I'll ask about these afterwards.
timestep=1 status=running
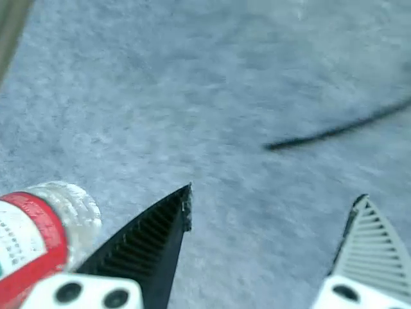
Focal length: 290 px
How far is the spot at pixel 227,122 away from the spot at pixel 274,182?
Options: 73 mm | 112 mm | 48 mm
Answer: 48 mm
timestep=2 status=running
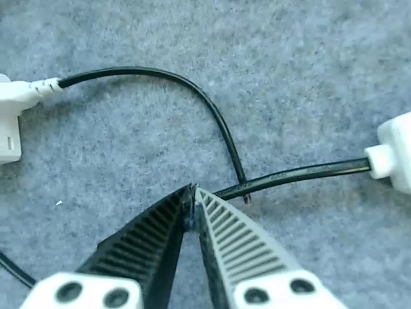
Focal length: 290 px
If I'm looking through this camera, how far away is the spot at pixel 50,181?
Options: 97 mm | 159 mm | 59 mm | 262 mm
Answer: 159 mm
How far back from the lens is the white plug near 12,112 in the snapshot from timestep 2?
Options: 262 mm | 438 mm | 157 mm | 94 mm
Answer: 157 mm
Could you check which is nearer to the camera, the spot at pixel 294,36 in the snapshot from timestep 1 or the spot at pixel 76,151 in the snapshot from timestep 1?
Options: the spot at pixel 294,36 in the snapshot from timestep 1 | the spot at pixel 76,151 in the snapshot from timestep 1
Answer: the spot at pixel 294,36 in the snapshot from timestep 1
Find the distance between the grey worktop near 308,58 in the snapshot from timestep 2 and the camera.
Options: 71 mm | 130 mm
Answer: 130 mm
